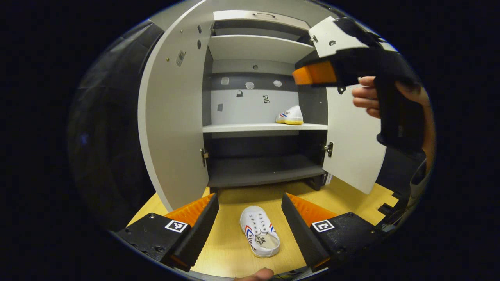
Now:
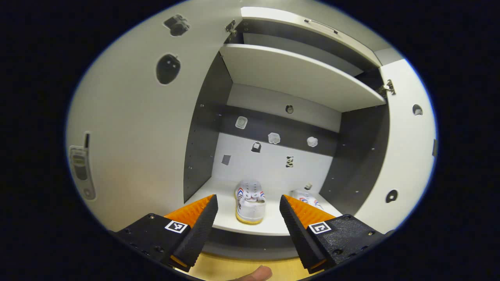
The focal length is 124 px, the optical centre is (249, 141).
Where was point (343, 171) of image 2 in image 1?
[307, 96]
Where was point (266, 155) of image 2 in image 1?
[247, 97]
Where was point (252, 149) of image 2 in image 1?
[237, 95]
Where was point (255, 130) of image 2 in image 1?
[235, 83]
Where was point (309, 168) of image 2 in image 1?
[282, 101]
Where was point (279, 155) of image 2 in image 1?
[256, 96]
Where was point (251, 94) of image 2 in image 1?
[227, 62]
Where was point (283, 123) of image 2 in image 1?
[254, 76]
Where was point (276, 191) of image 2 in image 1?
[263, 121]
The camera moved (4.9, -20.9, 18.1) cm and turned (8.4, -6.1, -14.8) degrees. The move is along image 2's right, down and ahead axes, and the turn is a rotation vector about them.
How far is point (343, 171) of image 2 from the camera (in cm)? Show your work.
Match in image 1: (307, 96)
Lens distortion: too large to triangulate
Depth ≈ 34.6 cm
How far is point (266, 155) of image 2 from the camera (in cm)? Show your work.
Match in image 1: (247, 97)
Lens distortion: too large to triangulate
Depth ≈ 45.7 cm
